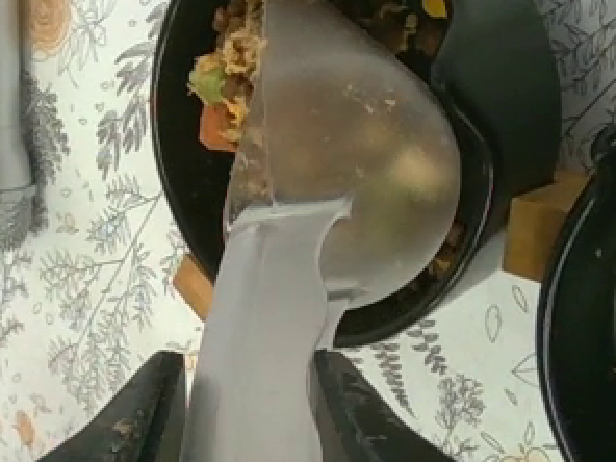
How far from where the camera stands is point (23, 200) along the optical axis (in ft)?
1.413

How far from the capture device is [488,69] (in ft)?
0.692

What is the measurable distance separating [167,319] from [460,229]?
20.3cm

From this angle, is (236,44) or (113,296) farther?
(113,296)

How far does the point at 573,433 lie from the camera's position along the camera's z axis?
0.221 meters

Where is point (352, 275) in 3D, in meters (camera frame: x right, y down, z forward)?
(0.009, 0.009, 0.184)

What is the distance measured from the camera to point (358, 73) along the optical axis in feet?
0.653

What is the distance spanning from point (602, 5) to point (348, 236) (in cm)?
11.5

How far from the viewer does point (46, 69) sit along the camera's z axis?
16.65 inches

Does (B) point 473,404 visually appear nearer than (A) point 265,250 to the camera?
No

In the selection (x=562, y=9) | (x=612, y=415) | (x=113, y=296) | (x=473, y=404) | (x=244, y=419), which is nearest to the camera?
(x=244, y=419)

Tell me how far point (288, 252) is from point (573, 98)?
4.90 inches

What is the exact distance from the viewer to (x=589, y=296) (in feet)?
0.740

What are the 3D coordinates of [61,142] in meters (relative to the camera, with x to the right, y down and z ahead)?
(-0.118, -0.042, 0.426)

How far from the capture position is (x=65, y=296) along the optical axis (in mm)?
451

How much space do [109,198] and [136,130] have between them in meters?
0.040

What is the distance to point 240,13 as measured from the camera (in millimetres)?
277

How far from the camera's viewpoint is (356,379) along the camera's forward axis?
0.431 feet

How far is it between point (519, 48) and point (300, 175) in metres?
0.076

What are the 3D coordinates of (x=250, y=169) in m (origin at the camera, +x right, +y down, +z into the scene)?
(-0.012, -0.013, 0.187)

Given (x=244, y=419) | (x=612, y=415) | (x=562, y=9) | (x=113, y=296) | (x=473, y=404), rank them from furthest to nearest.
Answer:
(x=113, y=296) → (x=473, y=404) → (x=562, y=9) → (x=612, y=415) → (x=244, y=419)

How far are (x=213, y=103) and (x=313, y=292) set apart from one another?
13.4 centimetres

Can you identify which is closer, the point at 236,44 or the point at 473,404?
the point at 236,44
